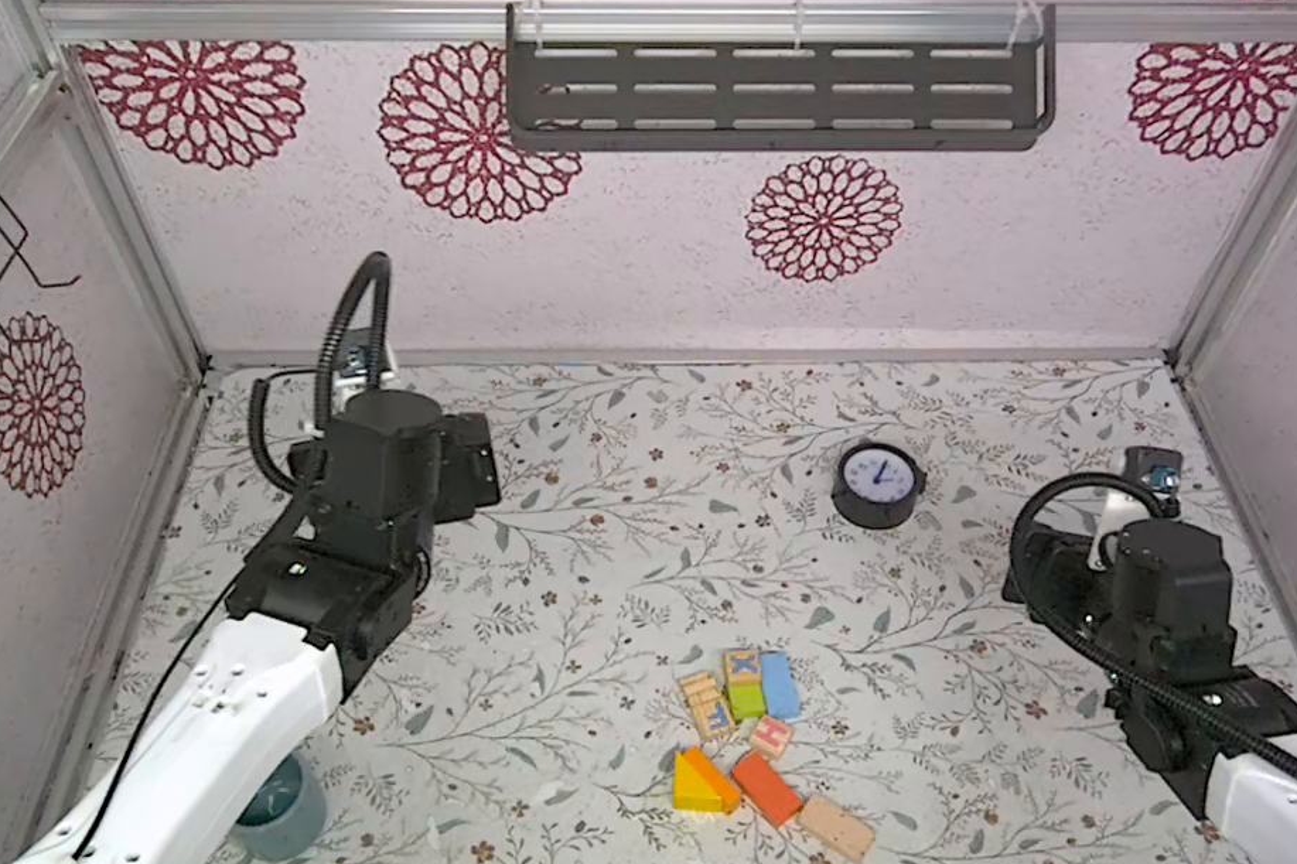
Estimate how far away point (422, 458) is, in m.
0.612
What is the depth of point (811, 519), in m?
1.098
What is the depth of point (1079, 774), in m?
0.918
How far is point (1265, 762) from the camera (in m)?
0.559
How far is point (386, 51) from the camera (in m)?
0.990
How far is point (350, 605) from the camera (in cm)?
55.9
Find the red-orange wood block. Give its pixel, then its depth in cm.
(758, 779), 91.4 cm
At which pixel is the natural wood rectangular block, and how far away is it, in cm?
(826, 819), 88.6 cm
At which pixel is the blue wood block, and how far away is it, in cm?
(782, 695), 95.5 cm
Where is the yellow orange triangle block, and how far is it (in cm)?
(698, 788), 88.5 cm
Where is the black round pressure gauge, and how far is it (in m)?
(876, 485), 1.086 m
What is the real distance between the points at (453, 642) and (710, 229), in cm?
52.0
